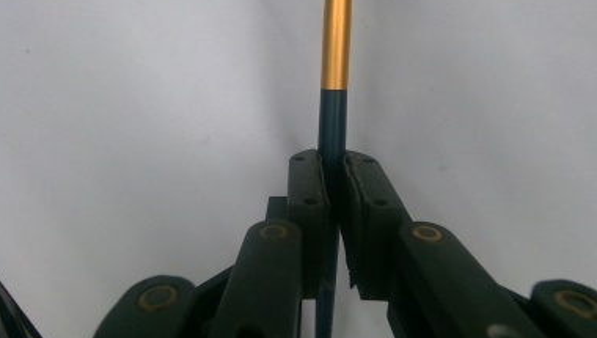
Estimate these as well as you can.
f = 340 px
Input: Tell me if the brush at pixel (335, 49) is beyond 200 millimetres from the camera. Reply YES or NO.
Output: NO
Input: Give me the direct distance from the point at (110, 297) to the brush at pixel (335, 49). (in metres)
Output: approximately 0.128 metres
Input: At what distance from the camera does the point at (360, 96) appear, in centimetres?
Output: approximately 12.7 centimetres
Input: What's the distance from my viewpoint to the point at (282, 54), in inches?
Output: approximately 4.9 inches
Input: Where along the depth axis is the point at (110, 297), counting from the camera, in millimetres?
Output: approximately 136 millimetres
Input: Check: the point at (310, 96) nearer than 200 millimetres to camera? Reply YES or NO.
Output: YES
